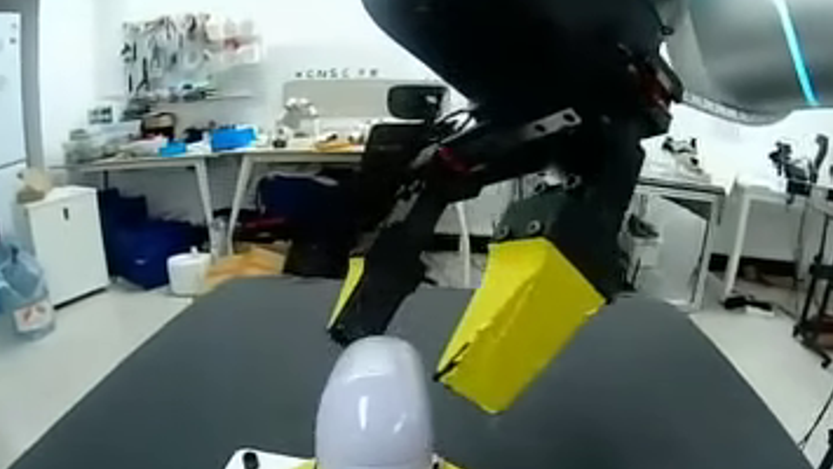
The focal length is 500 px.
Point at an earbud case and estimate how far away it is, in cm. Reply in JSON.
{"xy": [374, 434], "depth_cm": 8.6}
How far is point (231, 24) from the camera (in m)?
2.890
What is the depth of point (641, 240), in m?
2.614
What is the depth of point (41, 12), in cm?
245.6
